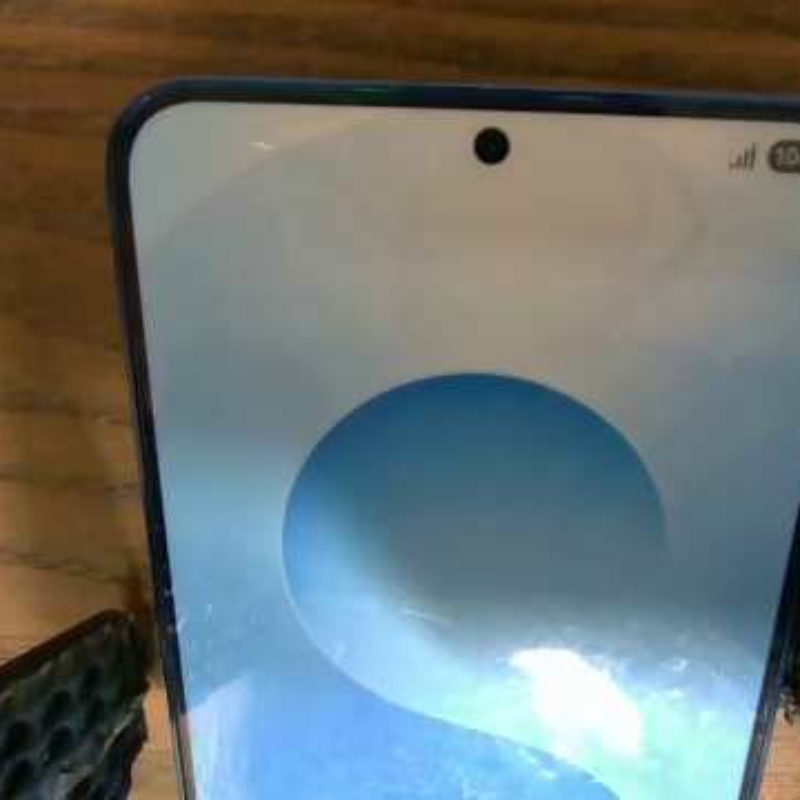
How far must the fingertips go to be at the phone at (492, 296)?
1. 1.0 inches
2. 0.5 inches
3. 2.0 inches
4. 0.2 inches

3.

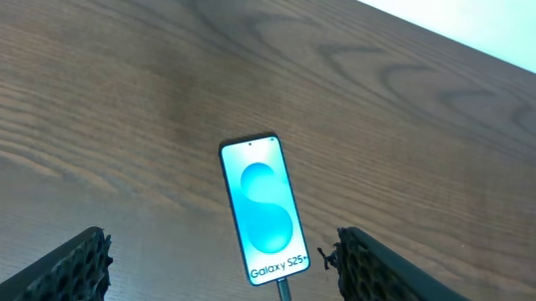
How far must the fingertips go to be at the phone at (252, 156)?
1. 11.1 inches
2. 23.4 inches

1.

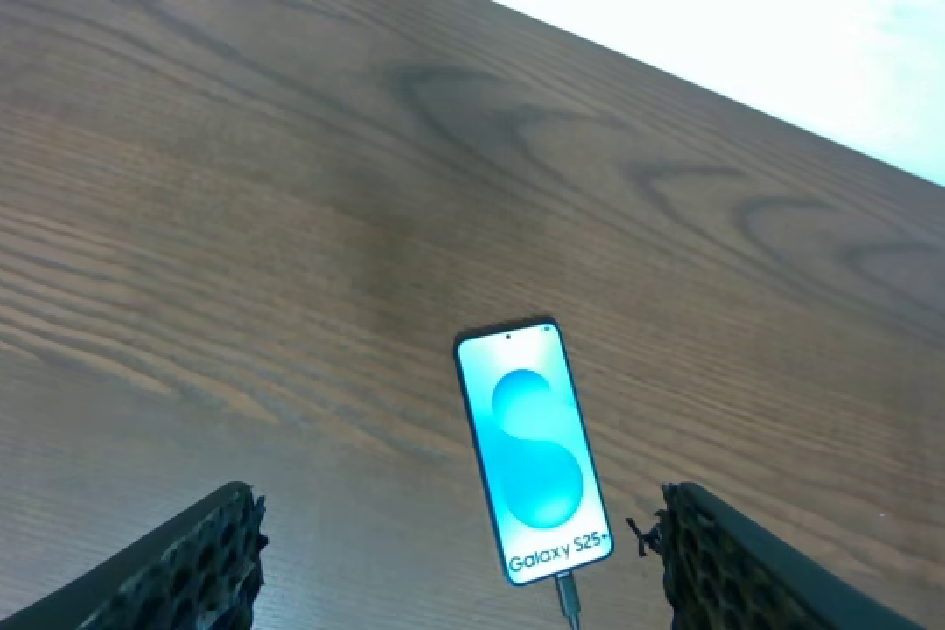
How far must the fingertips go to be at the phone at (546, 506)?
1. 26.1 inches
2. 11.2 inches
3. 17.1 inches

2.

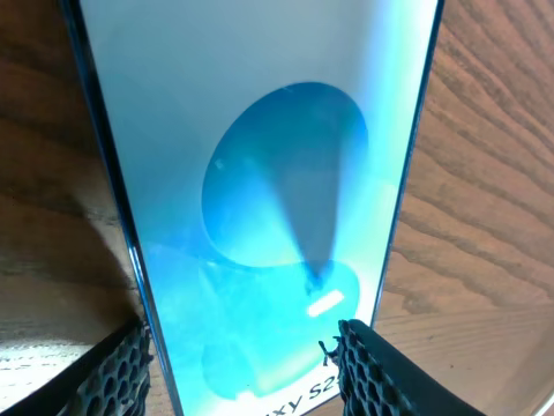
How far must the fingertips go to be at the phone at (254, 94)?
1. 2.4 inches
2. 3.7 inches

1.

